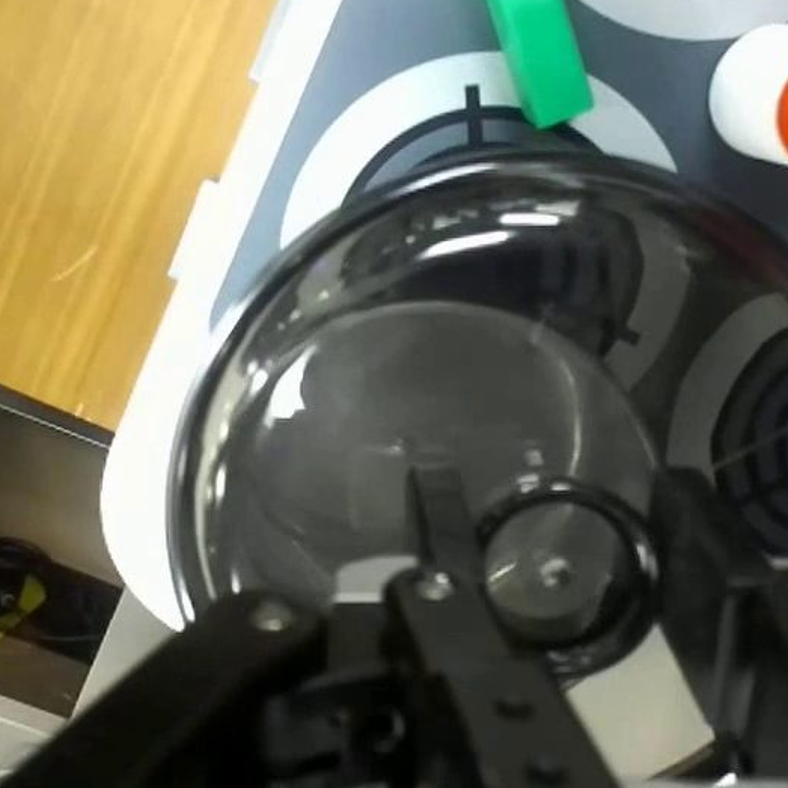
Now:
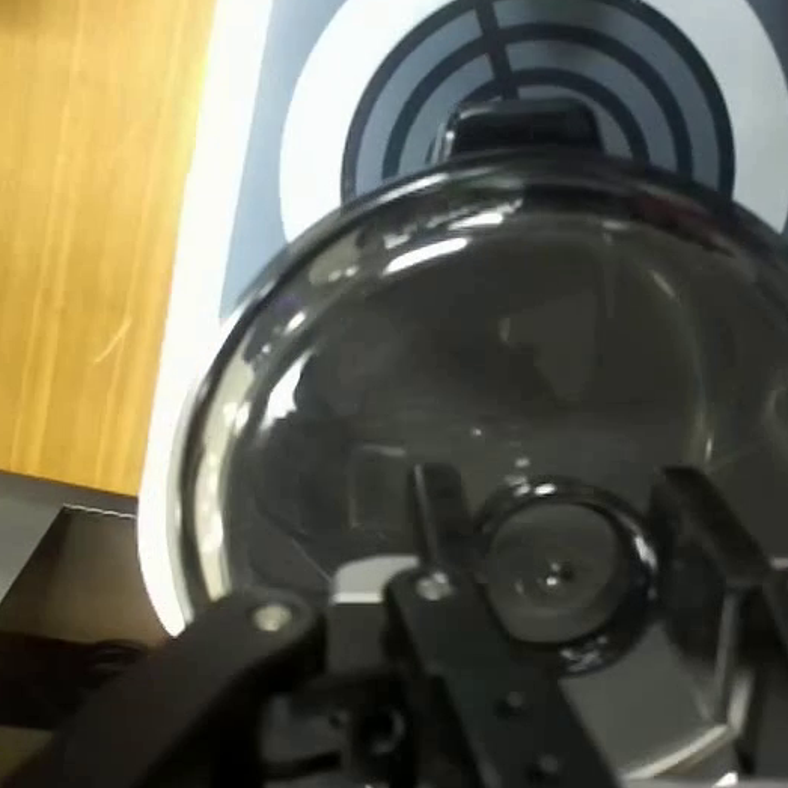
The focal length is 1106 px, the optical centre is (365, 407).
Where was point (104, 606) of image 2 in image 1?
[9, 503]
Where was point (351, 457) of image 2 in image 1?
moved
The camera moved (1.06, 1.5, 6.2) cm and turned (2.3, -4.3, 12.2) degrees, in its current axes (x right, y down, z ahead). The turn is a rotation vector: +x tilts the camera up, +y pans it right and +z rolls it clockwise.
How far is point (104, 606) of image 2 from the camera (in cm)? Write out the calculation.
In image 1: (9, 503)
Lens distortion: small
Without the rotation = (9, 503) rotated by (-2.3, 4.3, -12.2) degrees = (129, 609)
Parallax in x = 129 − 104 = 25 px
Pixels from centre = 129 − 365 = -236 px
Depth = (focal length × move right − pixels from centre × move ahead) ÷ parallax = (1106 × 1.06 − (-236) × 6.2) ÷ 25 = (1172.36 − (-1463.2)) ÷ 25 = 2635.56 ÷ 25 = 105.4 cm
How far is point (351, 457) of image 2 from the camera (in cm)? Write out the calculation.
In image 1: it moved, so can't triangulate
Depth by eye ≈ 19.1 cm
